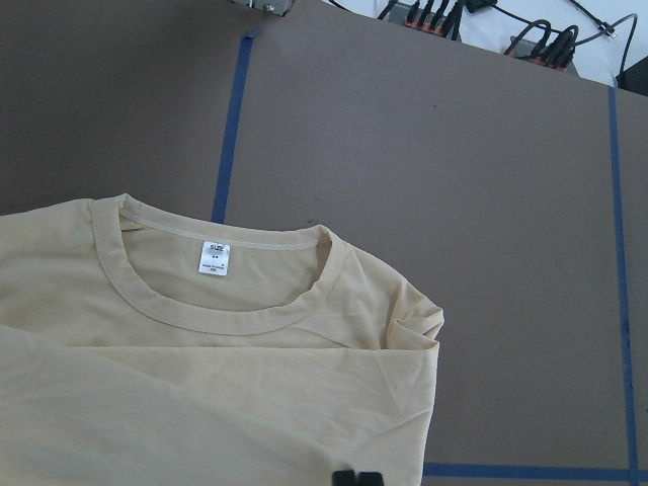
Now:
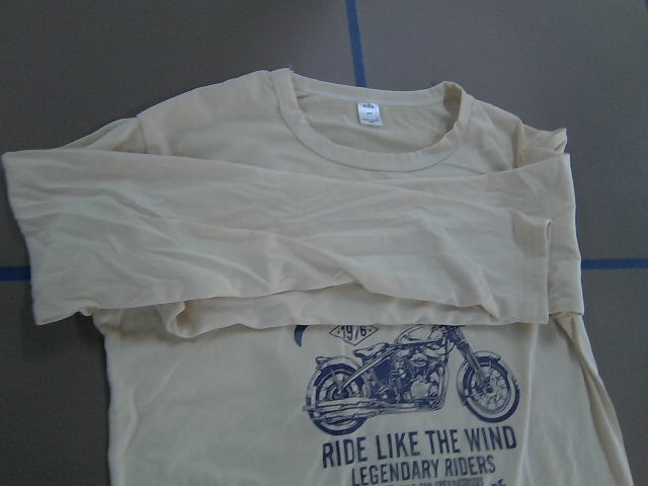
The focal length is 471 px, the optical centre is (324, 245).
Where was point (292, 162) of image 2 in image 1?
[95, 315]
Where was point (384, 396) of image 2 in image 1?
out of view
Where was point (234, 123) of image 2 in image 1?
[31, 261]
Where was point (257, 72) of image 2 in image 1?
[76, 201]
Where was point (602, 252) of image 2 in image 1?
[468, 455]
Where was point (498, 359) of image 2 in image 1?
out of view
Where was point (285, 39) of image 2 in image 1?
[130, 155]
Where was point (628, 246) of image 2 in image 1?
[502, 449]
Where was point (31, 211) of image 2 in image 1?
out of view
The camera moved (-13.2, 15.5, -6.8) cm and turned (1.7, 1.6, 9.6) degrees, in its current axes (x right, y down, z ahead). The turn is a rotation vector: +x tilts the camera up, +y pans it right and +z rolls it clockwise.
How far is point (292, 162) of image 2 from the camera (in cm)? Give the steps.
Same point in image 1: (95, 315)
Lens distortion: small
With the camera's turn undone = (95, 315) rotated by (-1.7, -1.6, -9.6) degrees = (94, 370)
Parallax in y = 370 - 162 = 208 px
Pixels from centre = 370 - 245 = 125 px
Depth = (focal length · move down - pixels from centre · move ahead) / parallax = (471 · 15.5 - 125 · (-6.8)) / 208 = (7300.5 - (-850)) / 208 = 8150.5 / 208 = 39.2 cm
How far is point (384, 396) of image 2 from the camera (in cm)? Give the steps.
Same point in image 1: out of view, so can't triangulate
Estimated depth ≈ 35.1 cm
